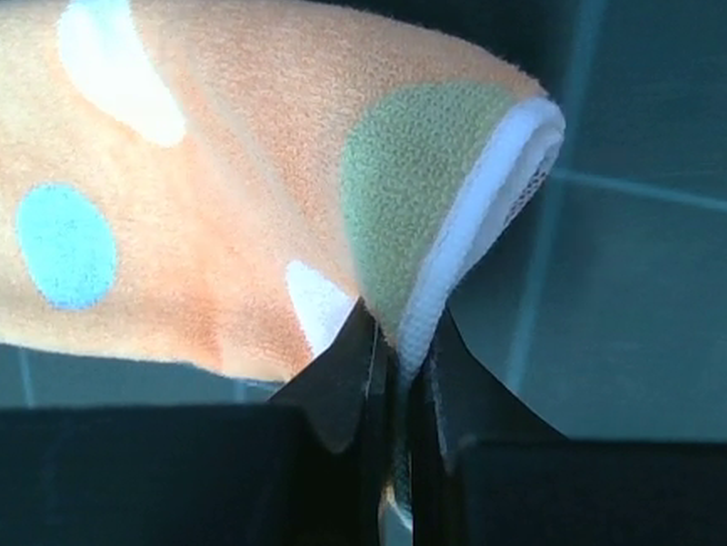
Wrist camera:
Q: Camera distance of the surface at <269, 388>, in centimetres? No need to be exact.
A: 27 cm
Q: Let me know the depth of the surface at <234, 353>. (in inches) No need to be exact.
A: 9 in
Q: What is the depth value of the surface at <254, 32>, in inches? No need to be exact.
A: 6 in
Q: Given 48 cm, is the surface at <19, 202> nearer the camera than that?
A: yes
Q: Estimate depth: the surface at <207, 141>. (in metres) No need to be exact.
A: 0.18 m
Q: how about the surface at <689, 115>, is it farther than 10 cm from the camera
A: yes
